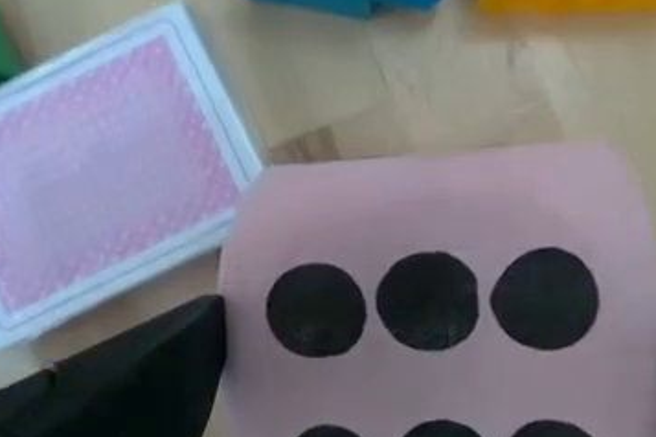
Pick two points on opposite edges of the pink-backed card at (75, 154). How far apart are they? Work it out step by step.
Actual span ~ 6.3 cm
Endpoints: (34, 70), (139, 283)
Apparent span = sqrt((139 - 34)**2 + (283 - 70)**2) = 237 px
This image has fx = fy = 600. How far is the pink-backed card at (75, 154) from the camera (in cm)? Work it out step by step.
Distance = focal length * actual span / apparent span = 600 * 6.3 / 237 = 15.9 cm
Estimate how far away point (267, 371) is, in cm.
10.5
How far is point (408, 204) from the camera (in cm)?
10.3
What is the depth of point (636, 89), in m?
0.178
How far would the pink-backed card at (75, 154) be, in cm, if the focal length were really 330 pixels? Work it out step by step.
Distance = focal length * actual span / apparent span = 330 * 6.3 / 237 = 8.8 cm
